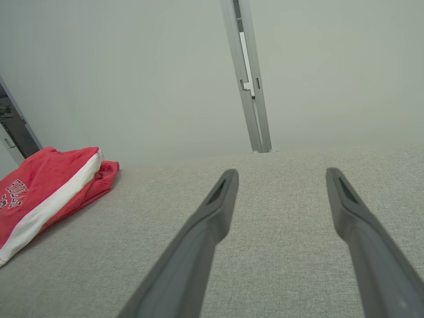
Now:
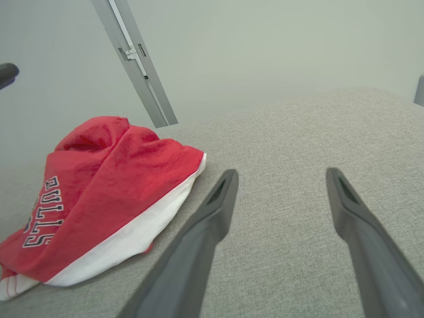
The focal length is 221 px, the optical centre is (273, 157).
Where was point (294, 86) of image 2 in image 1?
[389, 128]
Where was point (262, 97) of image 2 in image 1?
[354, 134]
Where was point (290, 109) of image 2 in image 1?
[401, 157]
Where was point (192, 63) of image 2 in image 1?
[296, 97]
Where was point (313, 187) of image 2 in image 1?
out of view
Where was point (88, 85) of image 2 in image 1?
[209, 107]
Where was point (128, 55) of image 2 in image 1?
[245, 86]
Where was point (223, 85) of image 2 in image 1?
[319, 120]
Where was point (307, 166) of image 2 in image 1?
out of view
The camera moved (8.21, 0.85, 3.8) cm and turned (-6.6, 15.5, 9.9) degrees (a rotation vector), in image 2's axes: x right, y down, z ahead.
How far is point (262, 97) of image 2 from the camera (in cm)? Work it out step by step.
Same point in image 1: (354, 134)
Lens distortion: small
Without the rotation = (354, 134) rotated by (6.6, -15.5, -9.9) degrees = (285, 102)
Shift in x = 285 - 262 = 23 px
Pixels from centre = 285 - 273 = 12 px
Depth = (focal length * move right - pixels from centre * move ahead) / shift = (221 * 8.21 - 12 * 3.8) / 23 = (1814.41 - 45.6) / 23 = 1768.81 / 23 = 76.9 cm
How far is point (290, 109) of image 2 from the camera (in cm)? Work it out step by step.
Same point in image 1: (401, 157)
Lens distortion: small
Without the rotation = (401, 157) rotated by (6.6, -15.5, -9.9) degrees = (328, 118)
Shift in x = 328 - 290 = 38 px
Pixels from centre = 328 - 273 = 55 px
Depth = (focal length * move right - pixels from centre * move ahead) / shift = (221 * 8.21 - 55 * 3.8) / 38 = (1814.41 - 209) / 38 = 1605.41 / 38 = 42.2 cm
